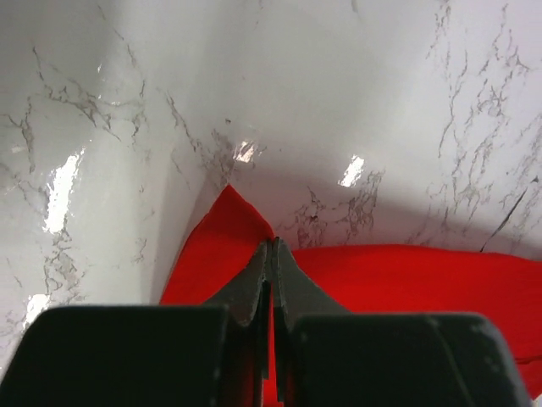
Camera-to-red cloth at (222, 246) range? About 0.22 metres
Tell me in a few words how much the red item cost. Can't tell from the photo
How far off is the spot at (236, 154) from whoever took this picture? About 0.19 metres
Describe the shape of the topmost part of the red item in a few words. A pointed, roughly triangular peak
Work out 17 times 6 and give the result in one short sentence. 17 times 6 is 102.
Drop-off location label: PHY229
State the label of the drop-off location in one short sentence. The drop-off location is labeled PHY229.
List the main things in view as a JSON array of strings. ["red cloth", "white marble-patterned surface", "black gripper"]
